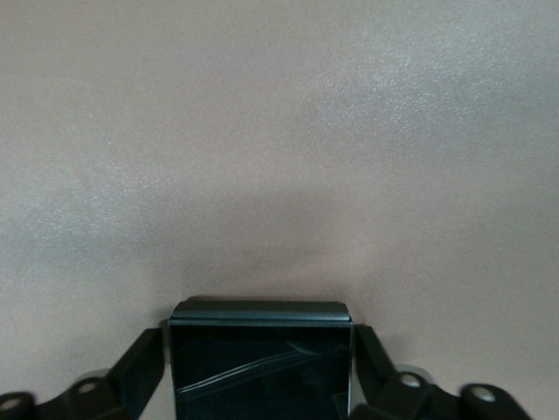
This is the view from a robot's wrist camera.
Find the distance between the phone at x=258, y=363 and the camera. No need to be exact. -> About 13cm from the camera.
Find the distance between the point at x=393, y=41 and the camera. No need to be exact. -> About 13cm from the camera.
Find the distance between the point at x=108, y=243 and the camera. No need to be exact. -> About 14cm from the camera.
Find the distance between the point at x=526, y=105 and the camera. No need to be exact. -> About 13cm from the camera.
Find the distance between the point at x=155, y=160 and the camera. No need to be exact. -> About 14cm from the camera.
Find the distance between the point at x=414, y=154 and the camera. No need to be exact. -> About 13cm from the camera.
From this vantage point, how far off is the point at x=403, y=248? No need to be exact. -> The point at x=403, y=248 sits about 14cm away.
